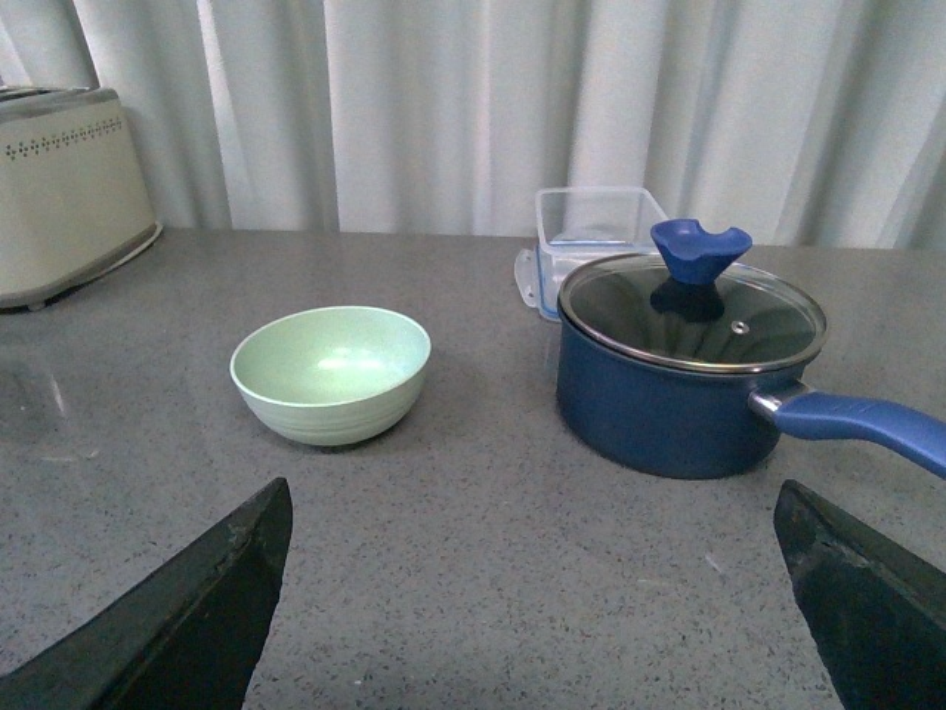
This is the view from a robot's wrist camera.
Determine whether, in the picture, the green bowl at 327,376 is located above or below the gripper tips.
above

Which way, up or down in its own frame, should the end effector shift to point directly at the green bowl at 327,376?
down

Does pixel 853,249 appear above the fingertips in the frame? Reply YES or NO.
YES

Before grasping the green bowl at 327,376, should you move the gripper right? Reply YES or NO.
NO

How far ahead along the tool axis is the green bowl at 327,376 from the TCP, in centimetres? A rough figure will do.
31 centimetres

